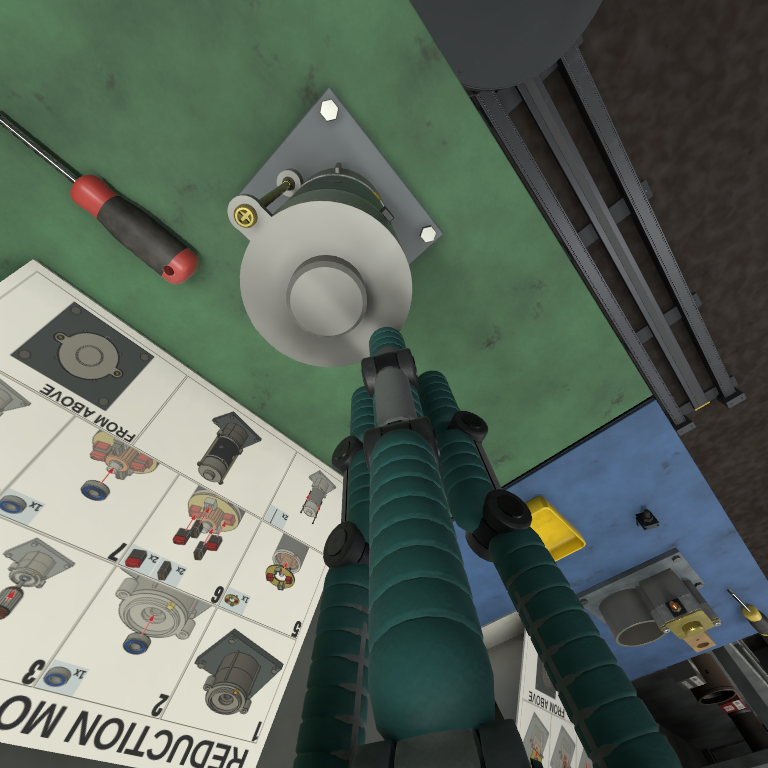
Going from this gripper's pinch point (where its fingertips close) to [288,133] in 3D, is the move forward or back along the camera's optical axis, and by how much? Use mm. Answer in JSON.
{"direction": "forward", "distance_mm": 139}

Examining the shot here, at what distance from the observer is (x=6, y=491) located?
30.0 centimetres

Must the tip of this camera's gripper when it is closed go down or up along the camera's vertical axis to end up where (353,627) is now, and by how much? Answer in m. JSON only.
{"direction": "down", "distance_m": 0.063}

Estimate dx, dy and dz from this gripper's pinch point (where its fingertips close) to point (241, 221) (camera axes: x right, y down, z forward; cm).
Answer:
(-6.5, -7.0, -1.4)

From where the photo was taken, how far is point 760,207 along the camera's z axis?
47.53 inches

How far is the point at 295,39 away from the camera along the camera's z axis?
28.5cm

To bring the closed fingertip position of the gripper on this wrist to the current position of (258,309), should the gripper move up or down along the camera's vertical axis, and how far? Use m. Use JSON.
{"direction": "up", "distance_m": 0.038}

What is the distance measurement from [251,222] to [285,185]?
0.106 meters

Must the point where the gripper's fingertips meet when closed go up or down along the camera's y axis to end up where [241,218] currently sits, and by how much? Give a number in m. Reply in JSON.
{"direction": "up", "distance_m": 0.071}

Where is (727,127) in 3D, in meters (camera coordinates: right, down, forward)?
(0.952, -0.711, 1.085)

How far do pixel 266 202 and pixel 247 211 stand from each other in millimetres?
35

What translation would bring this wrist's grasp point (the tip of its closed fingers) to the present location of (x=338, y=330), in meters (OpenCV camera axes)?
(-0.027, -0.027, 0.005)

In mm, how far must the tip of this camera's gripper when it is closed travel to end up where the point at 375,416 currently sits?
54

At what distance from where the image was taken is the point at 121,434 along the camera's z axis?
360mm

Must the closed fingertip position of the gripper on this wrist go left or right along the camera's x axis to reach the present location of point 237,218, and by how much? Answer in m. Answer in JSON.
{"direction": "left", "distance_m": 0.066}

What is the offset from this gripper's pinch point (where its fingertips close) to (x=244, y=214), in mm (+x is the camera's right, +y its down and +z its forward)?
(-64, -73, -14)

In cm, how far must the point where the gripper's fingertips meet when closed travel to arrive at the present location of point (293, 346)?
6.0

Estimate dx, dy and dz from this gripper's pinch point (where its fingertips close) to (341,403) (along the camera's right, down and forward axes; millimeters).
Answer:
(-56, 21, 283)

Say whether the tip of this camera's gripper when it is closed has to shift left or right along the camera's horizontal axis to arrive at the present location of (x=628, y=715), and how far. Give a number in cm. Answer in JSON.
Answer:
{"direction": "right", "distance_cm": 4.3}
